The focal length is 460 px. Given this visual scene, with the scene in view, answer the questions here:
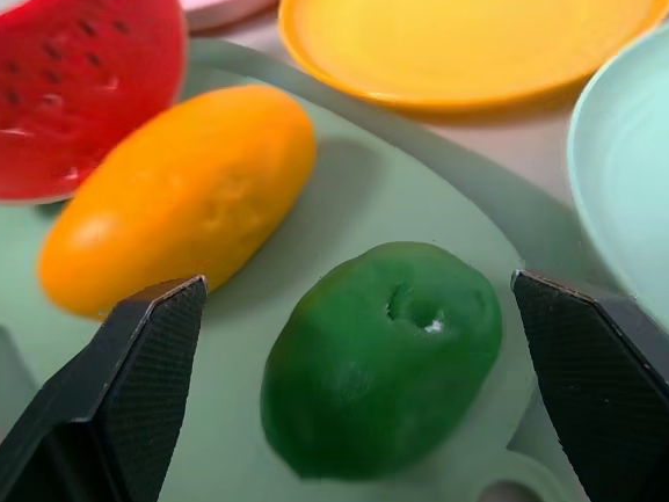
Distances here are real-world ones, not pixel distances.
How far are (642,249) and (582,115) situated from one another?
0.175ft

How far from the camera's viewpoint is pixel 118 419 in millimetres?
59

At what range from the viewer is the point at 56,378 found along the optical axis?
5.9 centimetres

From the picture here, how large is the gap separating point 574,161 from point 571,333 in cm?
9.8

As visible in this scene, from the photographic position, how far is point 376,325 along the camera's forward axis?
10.4 cm

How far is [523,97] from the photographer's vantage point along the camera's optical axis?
19.3 centimetres

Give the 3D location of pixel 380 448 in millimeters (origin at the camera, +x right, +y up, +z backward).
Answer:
(10, -42, -98)

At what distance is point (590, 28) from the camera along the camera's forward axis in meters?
0.217

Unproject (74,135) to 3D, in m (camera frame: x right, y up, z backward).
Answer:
(-0.115, 0.051, -0.197)

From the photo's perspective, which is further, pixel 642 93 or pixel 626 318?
pixel 642 93

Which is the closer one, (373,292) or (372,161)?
(373,292)

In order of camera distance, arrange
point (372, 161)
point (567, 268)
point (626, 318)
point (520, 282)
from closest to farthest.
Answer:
point (626, 318) → point (520, 282) → point (567, 268) → point (372, 161)

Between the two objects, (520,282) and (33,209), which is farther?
(33,209)

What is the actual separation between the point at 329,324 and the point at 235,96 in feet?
0.300

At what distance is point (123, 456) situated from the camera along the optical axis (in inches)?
2.35

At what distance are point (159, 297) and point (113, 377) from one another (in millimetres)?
21

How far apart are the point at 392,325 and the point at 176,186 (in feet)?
0.249

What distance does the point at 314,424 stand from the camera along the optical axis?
0.322 ft

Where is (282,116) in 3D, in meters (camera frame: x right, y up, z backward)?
(-0.018, 0.046, -0.158)

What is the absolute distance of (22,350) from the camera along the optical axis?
0.178 meters

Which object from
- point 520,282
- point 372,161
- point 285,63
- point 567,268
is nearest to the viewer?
point 520,282

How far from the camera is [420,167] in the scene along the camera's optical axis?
0.192 meters

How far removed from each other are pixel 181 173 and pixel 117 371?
86 millimetres
